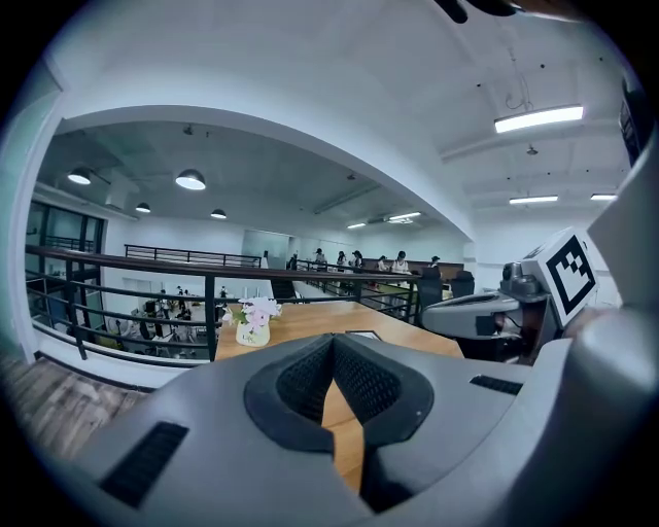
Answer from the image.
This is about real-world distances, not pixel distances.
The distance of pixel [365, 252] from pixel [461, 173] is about 162.5 inches.
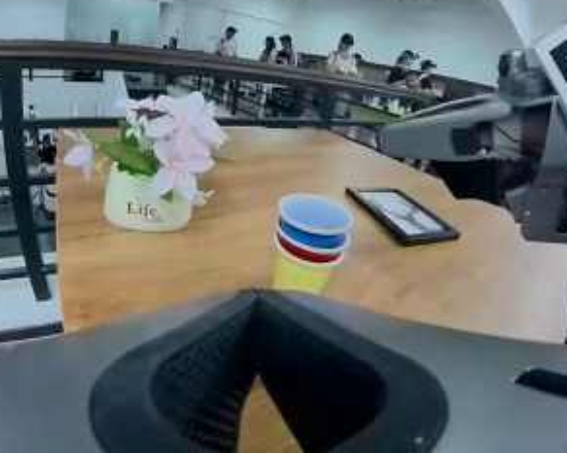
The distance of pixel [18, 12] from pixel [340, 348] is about 256.9 inches.
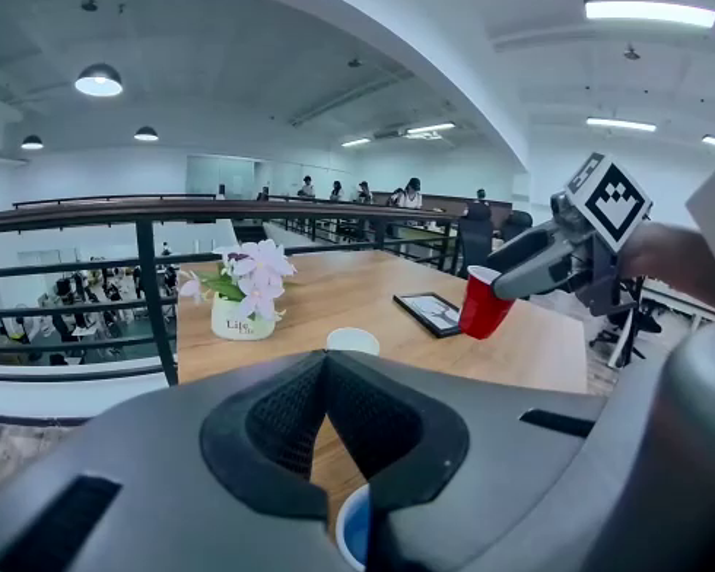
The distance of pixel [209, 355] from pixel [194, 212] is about 25.3 inches.
